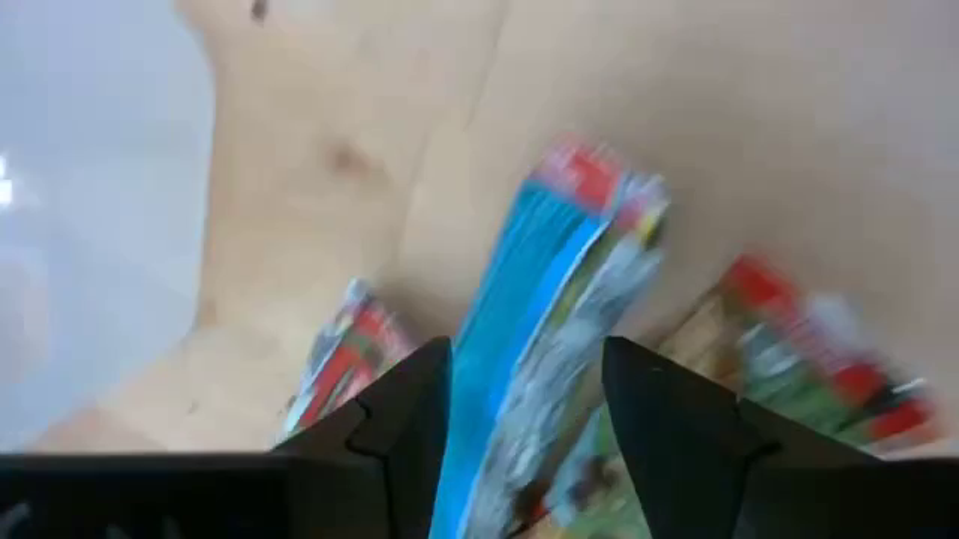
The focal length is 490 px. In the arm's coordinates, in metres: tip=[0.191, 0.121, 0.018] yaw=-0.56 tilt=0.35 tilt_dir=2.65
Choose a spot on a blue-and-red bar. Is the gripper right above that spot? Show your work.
Blue-and-red bar: at (556, 315)
Spot straight below the gripper: (539, 336)
Error right in the picture ~ 0.003 m
Error up in the picture ~ 0.006 m
Picture right, in the arm's axes = (cos(yaw), sin(yaw)) = (cos(-0.56), sin(-0.56)) = (0.847, -0.531)
Picture up, in the arm's axes = (-sin(yaw), cos(yaw)) = (0.531, 0.847)
Move = error right * picture right + error up * picture up = 0.003 * (0.847, -0.531) + 0.006 * (0.531, 0.847) = (0.006, 0.003) m
New position = tip + move = (0.191, 0.121) + (0.006, 0.003) = (0.197, 0.124) m
Length of the move = sqrt(0.006**2 + 0.003**2) = 0.007 m
Lined up (within 0.02 m)? 0.007 < 0.02, so yes
